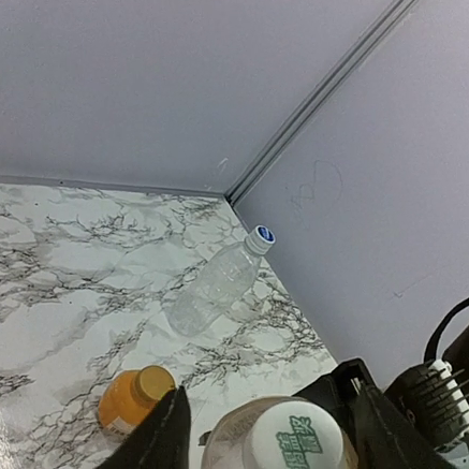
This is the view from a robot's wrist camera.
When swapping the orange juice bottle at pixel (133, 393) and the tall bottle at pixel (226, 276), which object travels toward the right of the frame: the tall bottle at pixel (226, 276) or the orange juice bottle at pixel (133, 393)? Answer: the orange juice bottle
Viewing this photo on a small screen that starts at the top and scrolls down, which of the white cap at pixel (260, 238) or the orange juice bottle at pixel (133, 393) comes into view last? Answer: the orange juice bottle
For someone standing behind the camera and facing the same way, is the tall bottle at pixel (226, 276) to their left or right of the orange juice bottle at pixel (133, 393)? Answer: right
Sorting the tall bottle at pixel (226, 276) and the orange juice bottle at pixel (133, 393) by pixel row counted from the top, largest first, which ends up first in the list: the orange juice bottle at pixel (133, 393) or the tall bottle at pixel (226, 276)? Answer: the orange juice bottle
